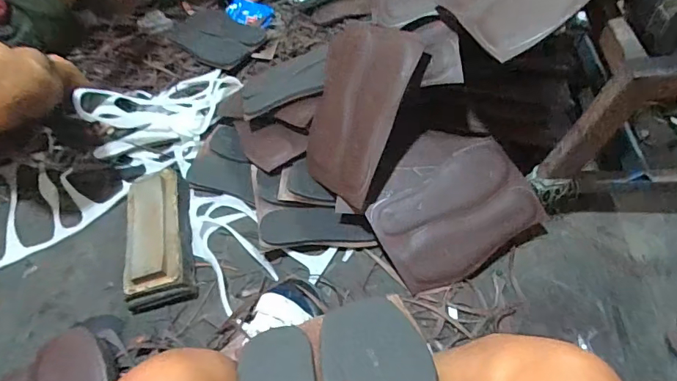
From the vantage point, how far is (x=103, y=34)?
3.867ft

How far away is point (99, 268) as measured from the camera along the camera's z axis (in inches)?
30.08

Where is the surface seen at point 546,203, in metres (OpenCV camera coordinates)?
(0.324, 0.021, 0.695)

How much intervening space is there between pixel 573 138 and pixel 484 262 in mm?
217

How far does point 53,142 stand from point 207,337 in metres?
0.564

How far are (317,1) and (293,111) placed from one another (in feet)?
1.662

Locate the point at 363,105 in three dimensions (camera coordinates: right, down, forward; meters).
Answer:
(0.039, -0.132, 0.701)

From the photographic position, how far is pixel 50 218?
32.67 inches

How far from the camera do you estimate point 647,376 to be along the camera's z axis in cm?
57.6

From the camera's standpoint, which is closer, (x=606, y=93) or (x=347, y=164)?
(x=606, y=93)

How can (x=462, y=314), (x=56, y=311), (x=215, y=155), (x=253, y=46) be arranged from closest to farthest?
(x=462, y=314)
(x=56, y=311)
(x=215, y=155)
(x=253, y=46)

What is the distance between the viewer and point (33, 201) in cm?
85.7

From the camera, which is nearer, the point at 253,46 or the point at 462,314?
the point at 462,314

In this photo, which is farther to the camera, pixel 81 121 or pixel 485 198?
pixel 81 121

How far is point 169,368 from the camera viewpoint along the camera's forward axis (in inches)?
13.15

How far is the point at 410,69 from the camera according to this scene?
2.091 feet

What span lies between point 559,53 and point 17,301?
3.205 feet

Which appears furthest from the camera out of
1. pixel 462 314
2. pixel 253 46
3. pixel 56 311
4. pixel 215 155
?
pixel 253 46

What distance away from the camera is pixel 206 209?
80.6cm

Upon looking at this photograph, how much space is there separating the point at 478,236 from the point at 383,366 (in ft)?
1.189

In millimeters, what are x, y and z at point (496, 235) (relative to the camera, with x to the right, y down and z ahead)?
(239, 67, 670)

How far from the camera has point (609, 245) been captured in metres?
0.707

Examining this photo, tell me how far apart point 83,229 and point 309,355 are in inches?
23.72
